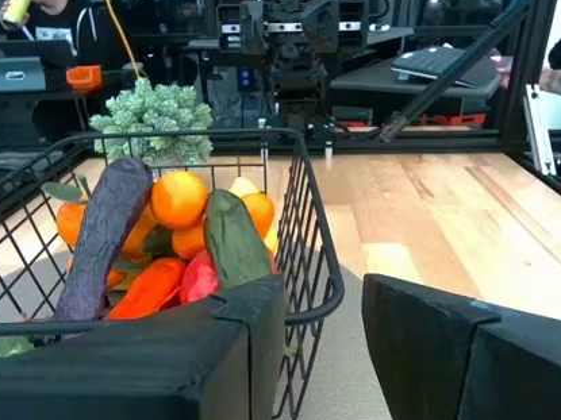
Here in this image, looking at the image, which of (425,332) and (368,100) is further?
(368,100)

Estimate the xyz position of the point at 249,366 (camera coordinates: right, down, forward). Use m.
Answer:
(-0.004, 0.023, 0.062)

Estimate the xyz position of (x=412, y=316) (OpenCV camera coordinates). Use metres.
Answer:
(0.025, 0.020, 0.080)

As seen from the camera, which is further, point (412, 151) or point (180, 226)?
point (412, 151)

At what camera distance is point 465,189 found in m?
0.59

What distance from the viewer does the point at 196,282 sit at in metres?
0.27

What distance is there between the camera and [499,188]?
592 mm

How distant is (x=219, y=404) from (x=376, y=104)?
93.6 cm

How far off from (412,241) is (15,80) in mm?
2022

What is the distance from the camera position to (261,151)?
0.73 m

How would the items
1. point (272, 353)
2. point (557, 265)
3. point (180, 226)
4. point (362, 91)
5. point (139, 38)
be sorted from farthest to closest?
1. point (139, 38)
2. point (362, 91)
3. point (557, 265)
4. point (180, 226)
5. point (272, 353)

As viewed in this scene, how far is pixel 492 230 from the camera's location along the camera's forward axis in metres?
0.50

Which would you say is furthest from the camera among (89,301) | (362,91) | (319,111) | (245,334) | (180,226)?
(362,91)

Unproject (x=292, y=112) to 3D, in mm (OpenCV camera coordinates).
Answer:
(20, -153, 691)

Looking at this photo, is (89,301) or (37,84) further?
(37,84)

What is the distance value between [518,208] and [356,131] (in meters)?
0.28

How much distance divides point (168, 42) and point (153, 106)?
107.13 inches

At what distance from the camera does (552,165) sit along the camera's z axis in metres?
0.63

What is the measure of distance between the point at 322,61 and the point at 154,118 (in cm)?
23.2

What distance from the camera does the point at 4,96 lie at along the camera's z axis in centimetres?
196.4

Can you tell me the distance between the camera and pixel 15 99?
6.451 feet

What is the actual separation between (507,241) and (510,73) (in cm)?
33.5

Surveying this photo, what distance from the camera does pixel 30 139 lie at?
3370 mm
